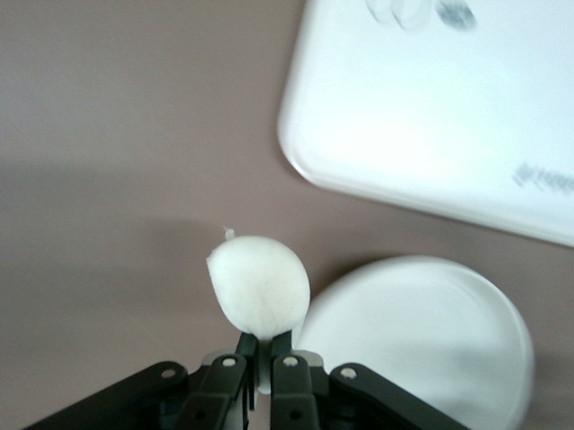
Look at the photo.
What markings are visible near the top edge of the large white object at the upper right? Grey, rounded marks
Which one is less deep in the scene, the spot at x=265, y=78 or the spot at x=418, y=331? The spot at x=265, y=78 and the spot at x=418, y=331 differ in depth, and the closer of them is the spot at x=265, y=78.
Compare the point at x=259, y=284 with the spot at x=307, y=315: which one is closer to the camera? Comparing the point at x=259, y=284 and the spot at x=307, y=315, the smaller distance from the camera belongs to the point at x=259, y=284.
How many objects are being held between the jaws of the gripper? The gripper is holding one object.
If I drew a straight line from the spot at x=307, y=315 to the spot at x=265, y=78, how long would it be? Taking depth into account, the spot at x=307, y=315 and the spot at x=265, y=78 are 174mm apart.
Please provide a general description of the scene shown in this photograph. A black gripper at the bottom of the view holds a rounded, off-white object with a small tip above a plain greyish-brown surface. A round white item, resembling a plate or lid, lies to the lower right, and part of a larger white object with rounded corners is visible at the upper right.
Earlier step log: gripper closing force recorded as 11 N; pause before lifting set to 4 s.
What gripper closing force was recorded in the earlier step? The recorded gripper closing force was 11 N.
